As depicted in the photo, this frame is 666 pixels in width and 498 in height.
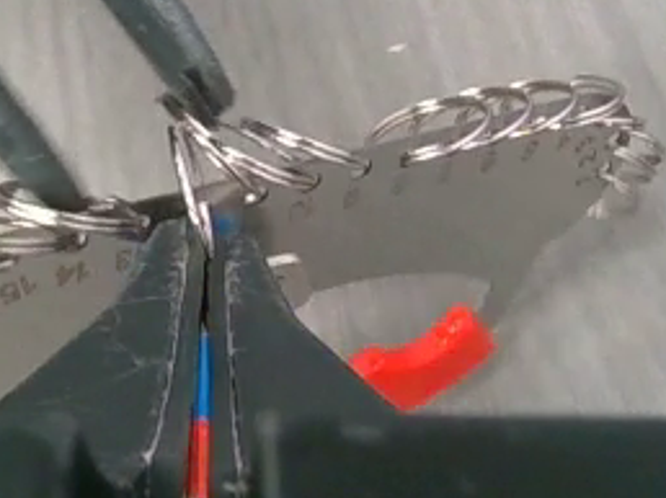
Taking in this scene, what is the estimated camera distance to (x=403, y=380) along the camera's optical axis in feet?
0.722

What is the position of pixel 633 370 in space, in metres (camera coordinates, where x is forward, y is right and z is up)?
(0.246, 0.069, -0.027)

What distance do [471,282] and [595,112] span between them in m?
0.079

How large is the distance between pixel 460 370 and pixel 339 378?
5.49 inches

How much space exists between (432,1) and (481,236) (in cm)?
11.0

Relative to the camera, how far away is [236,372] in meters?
0.092

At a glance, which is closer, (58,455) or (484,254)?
(58,455)

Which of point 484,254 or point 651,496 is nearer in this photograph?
point 651,496

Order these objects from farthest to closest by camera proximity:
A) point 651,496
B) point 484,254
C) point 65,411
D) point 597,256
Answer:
point 597,256 > point 484,254 > point 65,411 > point 651,496

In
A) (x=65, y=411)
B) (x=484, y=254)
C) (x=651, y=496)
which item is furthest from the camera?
(x=484, y=254)

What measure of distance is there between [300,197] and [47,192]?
0.042 m

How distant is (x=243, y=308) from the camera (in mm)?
110

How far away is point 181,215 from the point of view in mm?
151

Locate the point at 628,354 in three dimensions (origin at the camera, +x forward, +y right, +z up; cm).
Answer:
(24.8, 6.8, -2.4)

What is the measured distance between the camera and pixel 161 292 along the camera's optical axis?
11.5 cm

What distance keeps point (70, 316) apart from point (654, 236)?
0.507 ft

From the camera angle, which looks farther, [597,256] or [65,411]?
[597,256]

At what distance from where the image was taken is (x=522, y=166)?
18.6 centimetres

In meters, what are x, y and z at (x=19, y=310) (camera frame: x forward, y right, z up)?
(0.149, -0.047, -0.009)

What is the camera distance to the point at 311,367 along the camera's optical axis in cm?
9.5

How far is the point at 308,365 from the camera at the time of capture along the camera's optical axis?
9.5 centimetres

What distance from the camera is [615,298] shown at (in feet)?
0.825

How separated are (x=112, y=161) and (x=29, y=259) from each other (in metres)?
0.148
